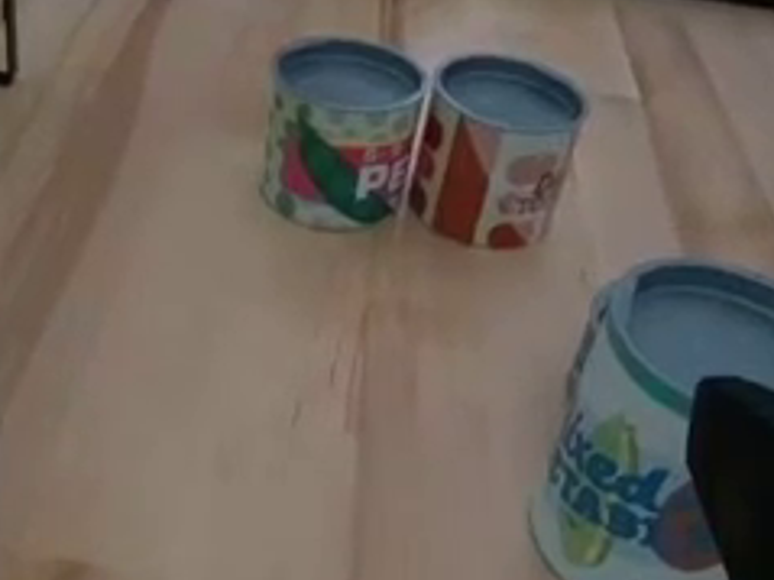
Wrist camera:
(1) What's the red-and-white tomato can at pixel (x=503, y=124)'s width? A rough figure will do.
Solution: 60 millimeters
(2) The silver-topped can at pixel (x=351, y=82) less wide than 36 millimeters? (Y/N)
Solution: N
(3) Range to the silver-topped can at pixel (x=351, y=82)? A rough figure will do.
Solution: 435 millimeters
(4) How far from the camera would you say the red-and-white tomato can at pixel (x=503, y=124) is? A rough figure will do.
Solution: 407 millimeters
